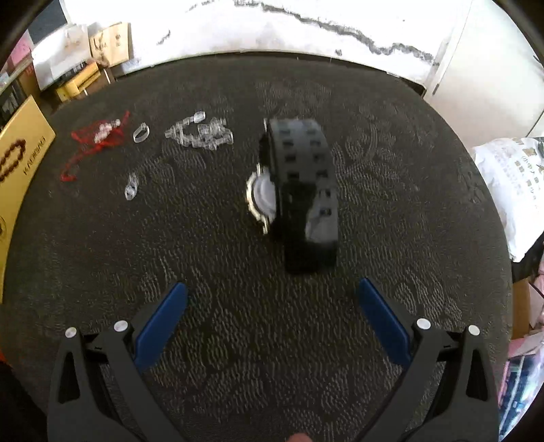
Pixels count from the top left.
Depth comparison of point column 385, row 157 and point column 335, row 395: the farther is point column 385, row 157.
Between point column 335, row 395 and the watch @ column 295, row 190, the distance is 11.5 centimeters.
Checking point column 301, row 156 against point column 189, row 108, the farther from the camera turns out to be point column 189, row 108.
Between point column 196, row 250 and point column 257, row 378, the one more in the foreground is point column 257, row 378.
